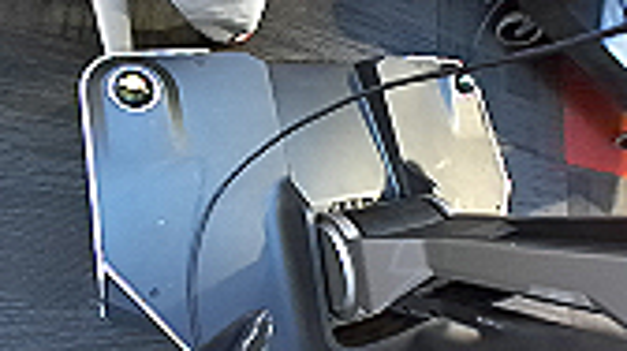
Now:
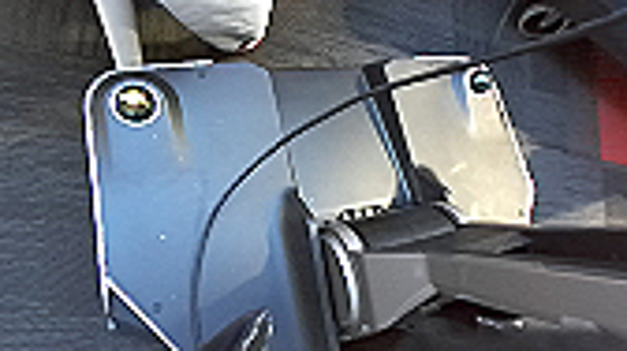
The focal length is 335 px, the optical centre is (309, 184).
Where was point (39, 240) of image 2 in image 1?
[17, 230]
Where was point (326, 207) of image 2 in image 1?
[318, 198]
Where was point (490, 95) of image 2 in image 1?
[473, 96]
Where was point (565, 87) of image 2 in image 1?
[535, 93]
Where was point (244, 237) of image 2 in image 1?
[241, 225]
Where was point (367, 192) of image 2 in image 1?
[358, 184]
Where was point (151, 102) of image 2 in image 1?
[150, 88]
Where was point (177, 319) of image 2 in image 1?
[173, 304]
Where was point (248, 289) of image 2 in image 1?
[244, 276]
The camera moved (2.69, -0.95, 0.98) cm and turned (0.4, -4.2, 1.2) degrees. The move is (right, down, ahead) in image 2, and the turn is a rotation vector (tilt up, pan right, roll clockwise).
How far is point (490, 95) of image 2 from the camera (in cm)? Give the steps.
Match in image 1: (473, 96)
Lens distortion: small
With the camera's turn undone = (473, 96) rotated by (-0.4, 4.2, -1.2) degrees = (502, 91)
Disparity in x = 502 - 490 = 12 px
Pixels from centre = 502 - 309 = 193 px
Depth = (focal length * move right - pixels from centre * move ahead) / disparity = (335 * 2.69 - 193 * 0.98) / 12 = (901.15 - 189.14) / 12 = 712.01 / 12 = 59.3 cm
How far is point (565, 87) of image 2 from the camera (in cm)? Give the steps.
Match in image 1: (535, 93)
Lens distortion: small
With the camera's turn undone = (535, 93) rotated by (-0.4, 4.2, -1.2) degrees = (570, 85)
Disparity in x = 570 - 565 = 5 px, too small to triangulate
Estimated depth ≈ 112.3 cm
